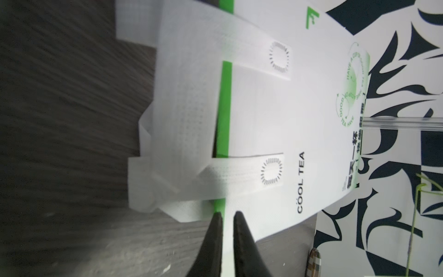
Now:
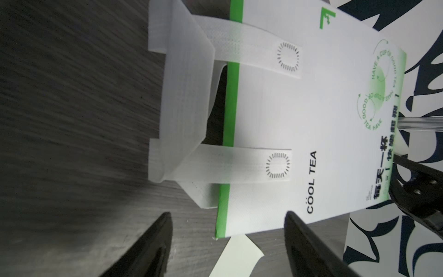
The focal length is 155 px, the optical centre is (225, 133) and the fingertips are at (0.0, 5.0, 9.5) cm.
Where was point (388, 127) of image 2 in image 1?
[358, 123]
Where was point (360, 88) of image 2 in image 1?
[337, 88]
